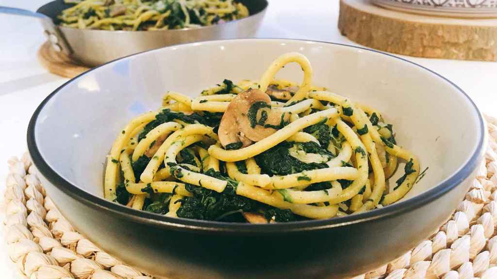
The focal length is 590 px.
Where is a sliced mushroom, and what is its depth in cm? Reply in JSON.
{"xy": [242, 120], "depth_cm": 25.8}
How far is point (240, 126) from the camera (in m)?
0.258
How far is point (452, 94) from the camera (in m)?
0.257
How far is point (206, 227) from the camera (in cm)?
18.2
